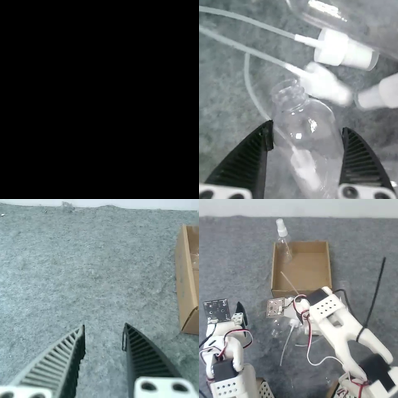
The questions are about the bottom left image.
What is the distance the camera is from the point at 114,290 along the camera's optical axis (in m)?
0.271

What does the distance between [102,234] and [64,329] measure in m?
0.208

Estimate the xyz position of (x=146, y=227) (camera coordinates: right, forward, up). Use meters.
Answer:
(0.093, 0.365, 0.140)

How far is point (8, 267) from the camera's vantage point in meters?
0.322

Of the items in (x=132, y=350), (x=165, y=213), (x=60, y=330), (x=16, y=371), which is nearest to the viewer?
(x=132, y=350)

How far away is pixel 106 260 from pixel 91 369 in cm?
17.9

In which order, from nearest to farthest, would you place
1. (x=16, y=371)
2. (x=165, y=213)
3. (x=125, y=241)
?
(x=16, y=371) → (x=125, y=241) → (x=165, y=213)

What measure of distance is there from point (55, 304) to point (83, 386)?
116mm

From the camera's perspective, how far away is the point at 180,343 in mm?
211

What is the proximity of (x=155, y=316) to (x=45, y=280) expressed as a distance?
0.570ft

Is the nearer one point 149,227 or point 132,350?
point 132,350

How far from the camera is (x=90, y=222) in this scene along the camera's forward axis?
391 mm

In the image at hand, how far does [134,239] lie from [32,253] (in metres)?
0.186

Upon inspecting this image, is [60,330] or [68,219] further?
[68,219]

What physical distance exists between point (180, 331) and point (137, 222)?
25.1cm

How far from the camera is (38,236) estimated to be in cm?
37.4

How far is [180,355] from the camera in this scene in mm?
203

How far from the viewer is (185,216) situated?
37.9 centimetres

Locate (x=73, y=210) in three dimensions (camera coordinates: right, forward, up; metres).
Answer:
(-0.058, 0.427, 0.199)

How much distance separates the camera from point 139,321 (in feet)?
0.769

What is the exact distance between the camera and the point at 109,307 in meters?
0.251

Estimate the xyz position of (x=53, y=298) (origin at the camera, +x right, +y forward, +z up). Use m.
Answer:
(-0.066, 0.270, 0.000)

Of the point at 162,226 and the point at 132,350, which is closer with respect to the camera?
the point at 132,350
